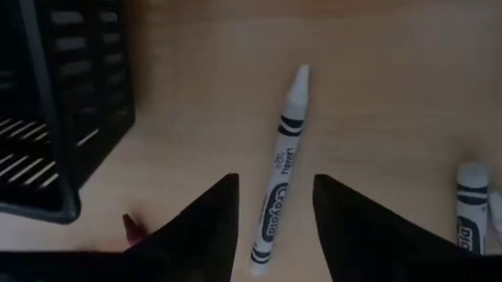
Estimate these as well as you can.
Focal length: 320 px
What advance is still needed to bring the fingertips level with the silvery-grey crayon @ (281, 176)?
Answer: The forward offset of the silvery-grey crayon @ (281, 176) from the gripper's fingertips along the approach axis is 1.5 centimetres.
